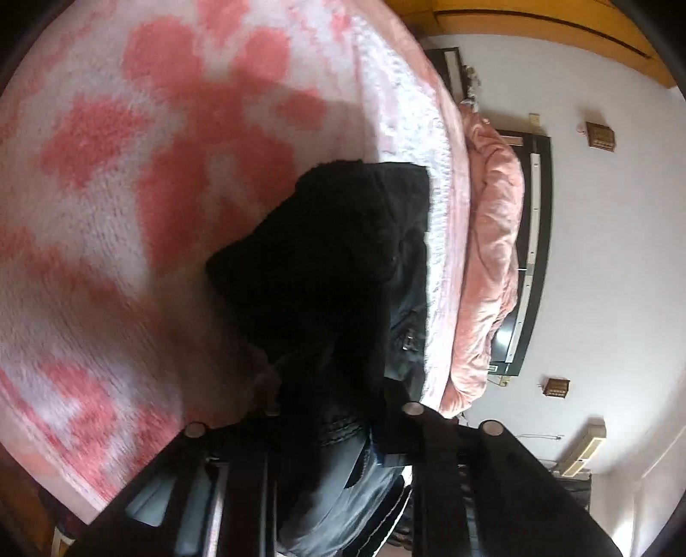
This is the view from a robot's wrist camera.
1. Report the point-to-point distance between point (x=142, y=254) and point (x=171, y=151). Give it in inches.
1.5
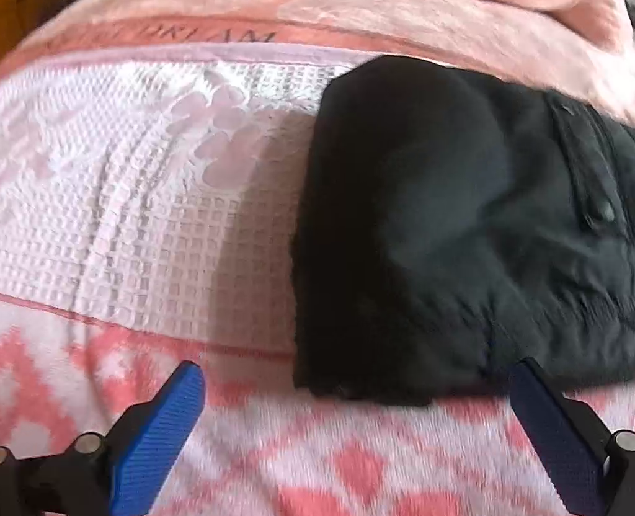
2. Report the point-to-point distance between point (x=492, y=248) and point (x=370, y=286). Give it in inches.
2.6
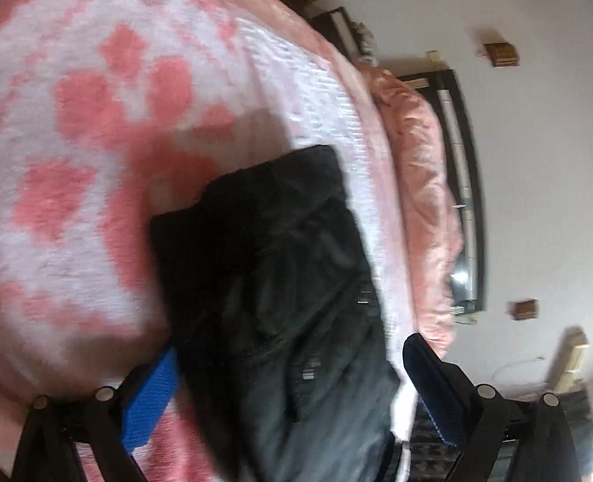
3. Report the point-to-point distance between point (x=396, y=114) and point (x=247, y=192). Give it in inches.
42.9
